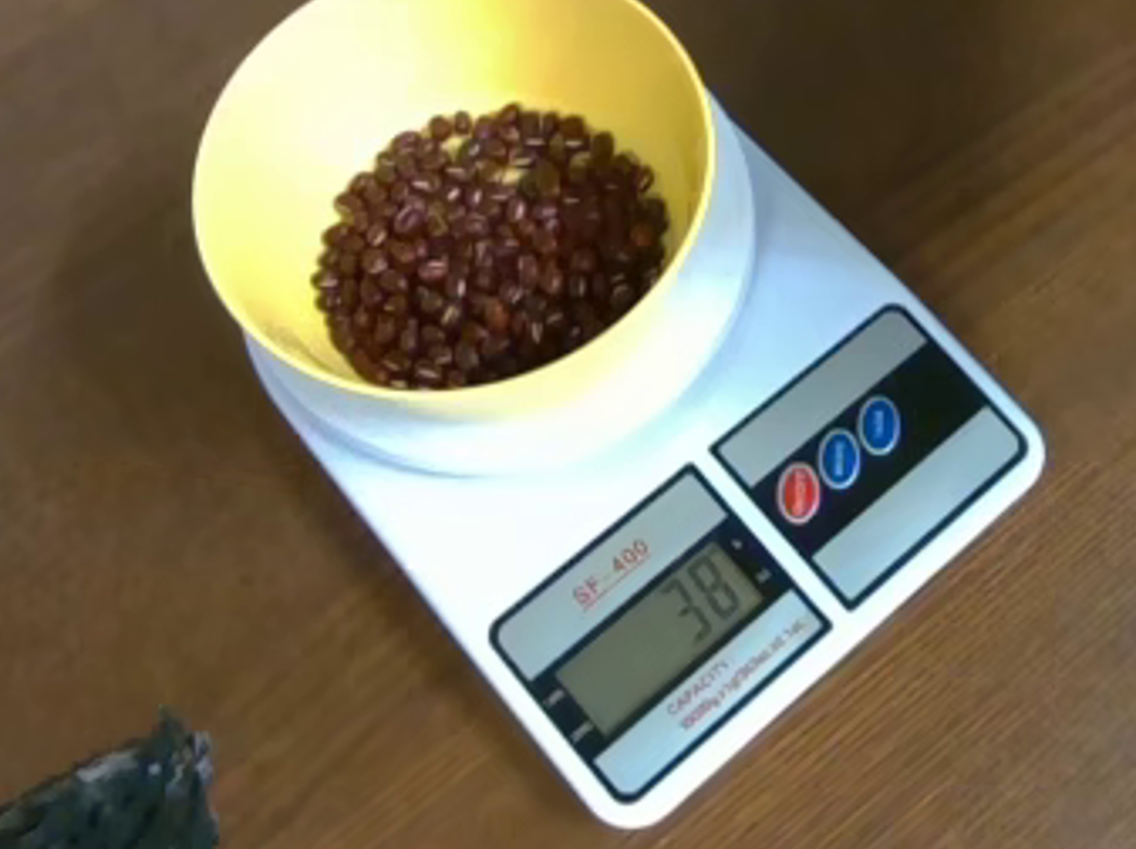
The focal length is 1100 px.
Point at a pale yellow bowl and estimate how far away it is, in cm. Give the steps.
Position in the image: (456, 32)
Edge pixels: (222, 93), (681, 260)
Span in pixels = sqrt((681 - 222)^2 + (260 - 93)^2) = 488 px
Physical span ≈ 11.7 cm
Distance = focal length * physical span / span in pixels = 1100 * 11.7 / 488 = 26.4 cm
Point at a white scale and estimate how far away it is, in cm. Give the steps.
Position in the image: (659, 577)
Edge pixels: (428, 606), (864, 249)
Span in pixels = sqrt((864 - 428)^2 + (606 - 249)^2) = 564 px
Physical span ≈ 15.2 cm
Distance = focal length * physical span / span in pixels = 1100 * 15.2 / 564 = 29.6 cm
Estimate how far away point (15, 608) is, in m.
0.299
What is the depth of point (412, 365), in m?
0.273
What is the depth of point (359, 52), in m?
0.280
